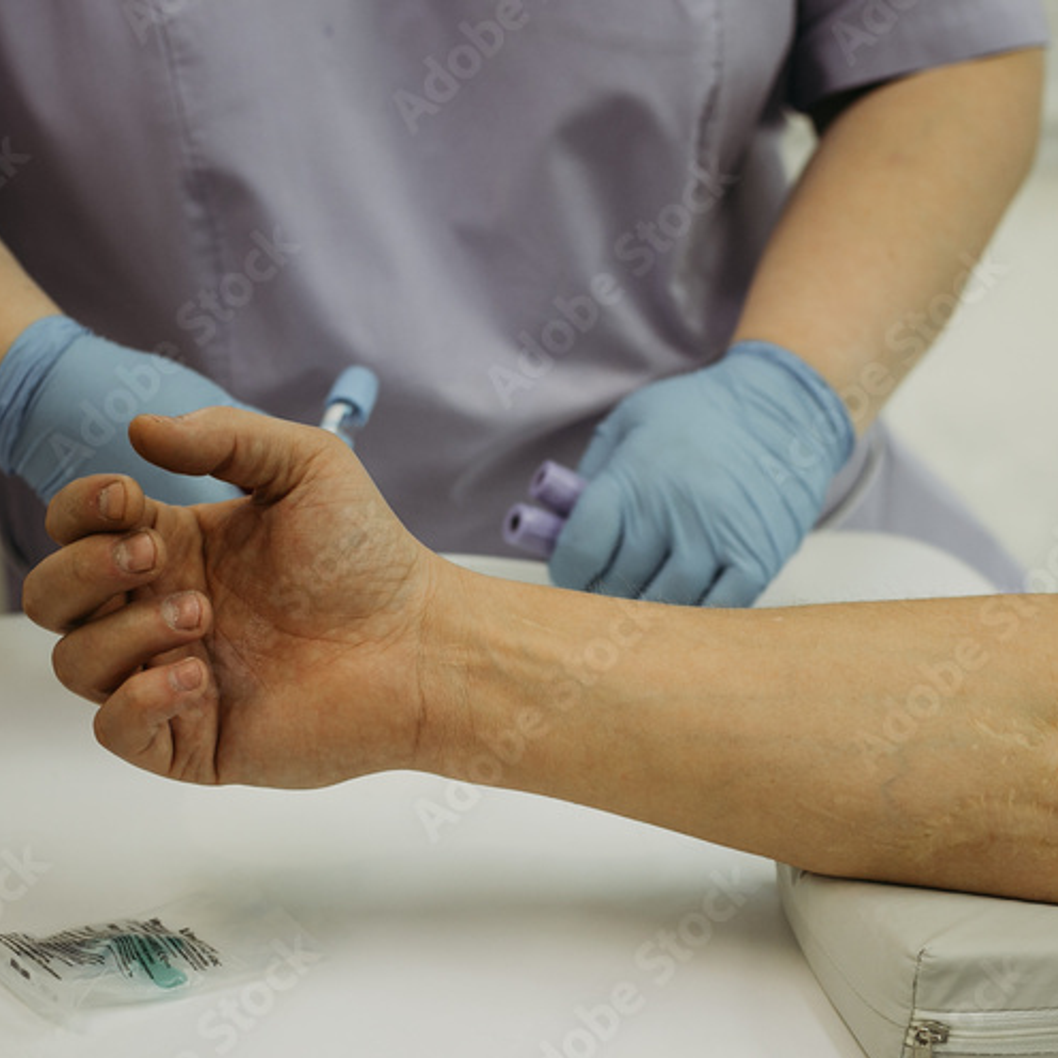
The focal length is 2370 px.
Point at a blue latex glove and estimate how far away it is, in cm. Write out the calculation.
Location: (704, 483)
Opposite edges: (564, 587), (830, 387)
Span in pixels = √((830 - 564)² + (587 - 387)²) = 333 px
Actual span ≈ 14.9 cm
Depth = focal length · actual span / span in pixels = 2370 · 14.9 / 333 = 106.0 cm
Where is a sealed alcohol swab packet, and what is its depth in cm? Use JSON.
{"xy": [143, 954], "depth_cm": 81.6}
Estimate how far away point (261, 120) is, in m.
1.065
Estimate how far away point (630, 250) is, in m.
1.169
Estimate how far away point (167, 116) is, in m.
1.053
